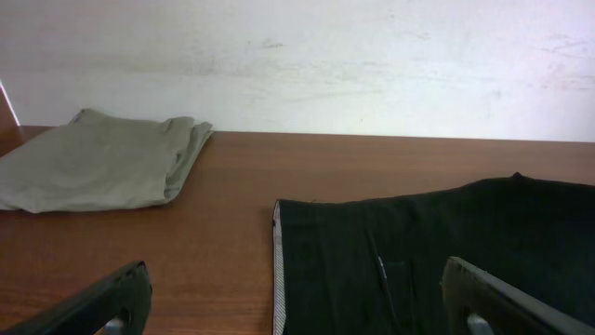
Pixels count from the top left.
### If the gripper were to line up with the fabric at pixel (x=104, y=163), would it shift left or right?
left

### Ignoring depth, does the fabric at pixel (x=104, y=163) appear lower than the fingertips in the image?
no

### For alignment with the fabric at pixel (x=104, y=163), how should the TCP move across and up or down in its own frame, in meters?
0.286 to the left; 0.115 down

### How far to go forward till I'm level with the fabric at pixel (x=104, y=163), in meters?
0.327

